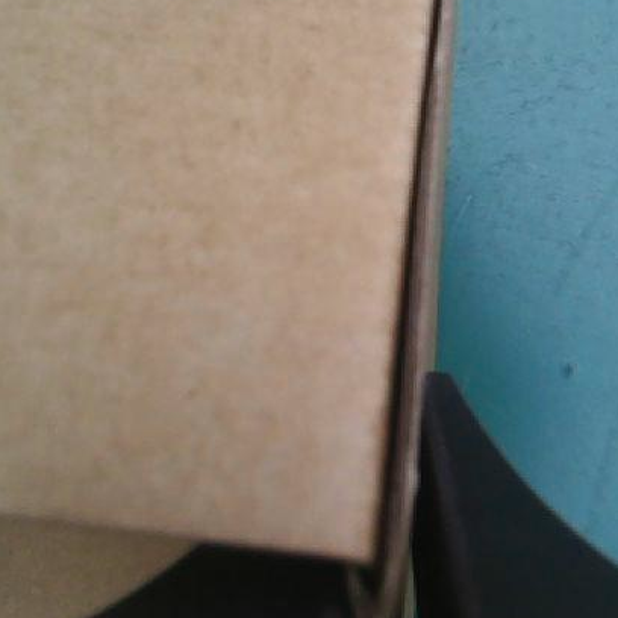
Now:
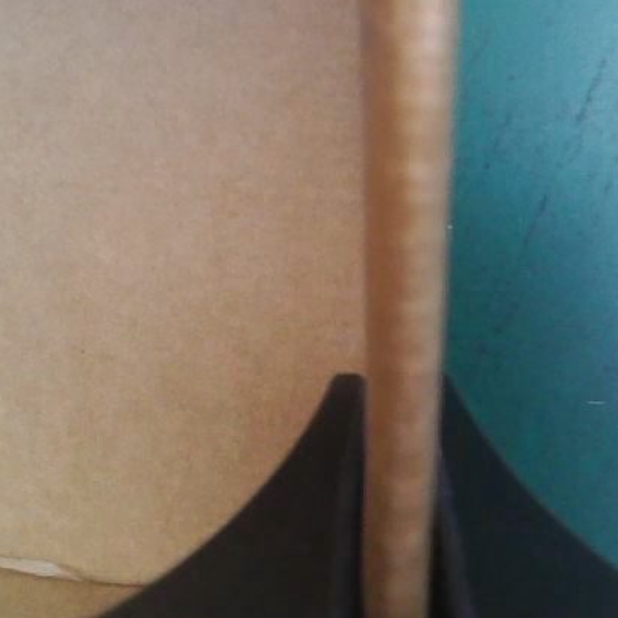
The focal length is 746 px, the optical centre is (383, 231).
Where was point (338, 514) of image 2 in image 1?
on the gripper
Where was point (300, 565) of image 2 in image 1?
on the gripper
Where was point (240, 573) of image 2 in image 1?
on the gripper
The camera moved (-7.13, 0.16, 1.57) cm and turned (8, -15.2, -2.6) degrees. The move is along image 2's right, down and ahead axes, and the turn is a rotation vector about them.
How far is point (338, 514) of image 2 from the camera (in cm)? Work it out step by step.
Same point in image 1: it moves with the camera, so can't triangulate
Estimated depth ~ 7.9 cm
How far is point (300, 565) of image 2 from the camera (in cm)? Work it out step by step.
Same point in image 1: it moves with the camera, so can't triangulate
Estimated depth ~ 6.9 cm
